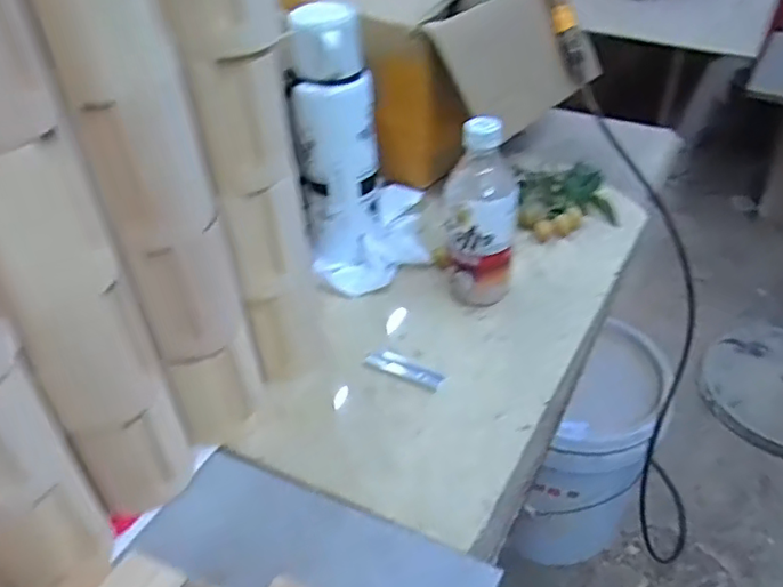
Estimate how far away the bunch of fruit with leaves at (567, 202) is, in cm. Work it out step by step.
Endpoints: (517, 212), (616, 213)
True span: about 12.4 cm
Span in the image = sqrt((616 - 517)^2 + (213 - 212)^2) = 99 px
Focal length: about 680 px
Depth = focal length * true span / span in the image = 680 * 12.4 / 99 = 85.2 cm
